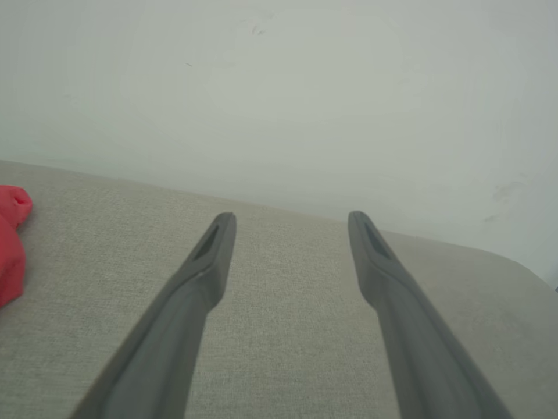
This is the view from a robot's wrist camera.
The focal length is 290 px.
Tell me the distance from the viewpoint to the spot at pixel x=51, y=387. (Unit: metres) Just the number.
0.193

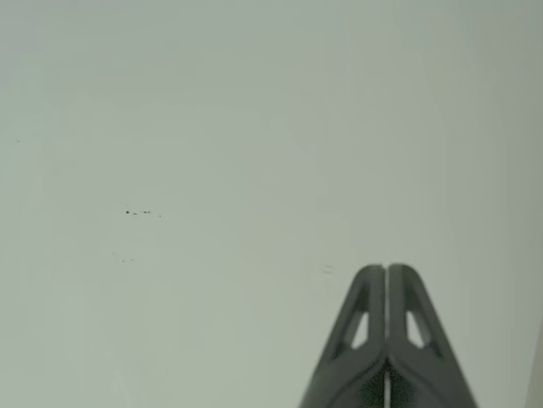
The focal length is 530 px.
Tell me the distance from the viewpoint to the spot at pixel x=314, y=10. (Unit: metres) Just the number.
0.576

